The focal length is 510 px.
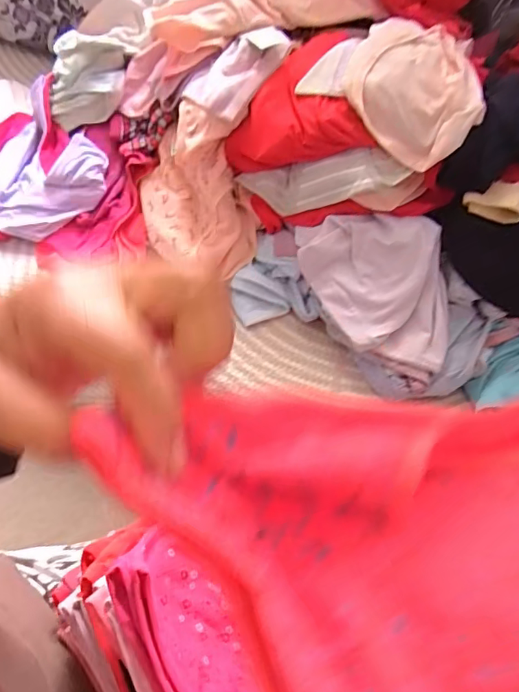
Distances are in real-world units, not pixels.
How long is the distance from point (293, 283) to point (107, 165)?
28.9 centimetres

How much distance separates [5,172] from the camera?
0.65m

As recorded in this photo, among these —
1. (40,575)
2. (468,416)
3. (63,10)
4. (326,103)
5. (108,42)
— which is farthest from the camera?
(63,10)

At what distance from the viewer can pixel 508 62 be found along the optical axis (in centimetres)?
56.2

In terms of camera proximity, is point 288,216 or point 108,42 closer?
point 288,216

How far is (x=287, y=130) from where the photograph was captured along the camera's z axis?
551 mm

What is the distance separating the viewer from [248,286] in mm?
616

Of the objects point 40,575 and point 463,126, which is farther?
point 463,126

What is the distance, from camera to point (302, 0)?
613 mm

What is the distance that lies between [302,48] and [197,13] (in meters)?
0.13

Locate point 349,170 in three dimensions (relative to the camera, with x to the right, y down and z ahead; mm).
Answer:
(97, -190, 549)

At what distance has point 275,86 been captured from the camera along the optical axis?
57.1cm

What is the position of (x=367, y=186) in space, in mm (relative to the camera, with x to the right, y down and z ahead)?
(113, -168, 535)

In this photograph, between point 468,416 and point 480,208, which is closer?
point 468,416

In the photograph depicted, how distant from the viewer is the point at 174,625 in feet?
0.94

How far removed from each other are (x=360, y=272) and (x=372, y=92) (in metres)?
0.18

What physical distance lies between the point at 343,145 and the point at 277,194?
9.2cm

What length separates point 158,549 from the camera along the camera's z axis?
30.3cm

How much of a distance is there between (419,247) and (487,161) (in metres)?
0.10

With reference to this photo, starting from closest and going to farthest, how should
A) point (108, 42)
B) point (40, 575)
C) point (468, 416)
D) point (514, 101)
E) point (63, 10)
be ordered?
point (468, 416), point (40, 575), point (514, 101), point (108, 42), point (63, 10)

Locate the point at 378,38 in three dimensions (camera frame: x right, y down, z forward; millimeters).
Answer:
(132, -339, 560)

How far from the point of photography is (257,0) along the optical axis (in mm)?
608

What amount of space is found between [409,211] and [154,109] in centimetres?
34.6
